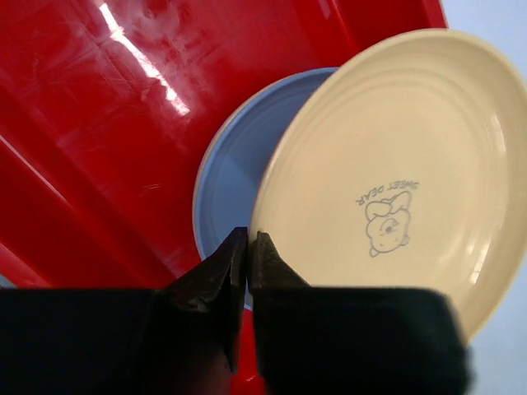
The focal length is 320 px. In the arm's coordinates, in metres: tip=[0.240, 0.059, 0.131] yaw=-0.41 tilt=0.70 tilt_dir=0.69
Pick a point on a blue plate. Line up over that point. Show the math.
Blue plate: pixel (235, 173)
Spot straight below the gripper: (211, 193)
Gap right in the picture ≈ 0.019 m
Gap up in the picture ≈ 0.012 m
Picture right, in the arm's axes = (cos(yaw), sin(yaw)) = (cos(-0.41), sin(-0.41)) = (0.917, -0.399)
Picture up, in the arm's axes = (-sin(yaw), cos(yaw)) = (0.399, 0.917)
Move = gap right · picture right + gap up · picture up = 0.019 · (0.917, -0.399) + 0.012 · (0.399, 0.917) = (0.022, 0.003) m
Target = tip + move = (0.240, 0.059) + (0.022, 0.003) = (0.262, 0.062) m
Distance to move = √(0.022² + 0.003²) = 0.022 m
Already lined up (within 0.02 m)? 0.022 ≥ 0.02, so no
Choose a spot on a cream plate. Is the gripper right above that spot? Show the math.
Cream plate: pixel (395, 164)
Spot straight below the gripper: (211, 193)
Gap right in the picture ≈ 0.081 m
Gap up in the picture ≈ 0.029 m
Picture right, in the arm's axes = (cos(yaw), sin(yaw)) = (cos(-0.41), sin(-0.41)) = (0.917, -0.399)
Picture up, in the arm's axes = (-sin(yaw), cos(yaw)) = (0.399, 0.917)
Move = gap right · picture right + gap up · picture up = 0.081 · (0.917, -0.399) + 0.029 · (0.399, 0.917) = (0.086, -0.006) m
Target = tip + move = (0.240, 0.059) + (0.086, -0.006) = (0.326, 0.053) m
Distance to move = √(0.086² + (-0.006)²) = 0.086 m
Lined up (within 0.02 m)? 0.086 ≥ 0.02, so no
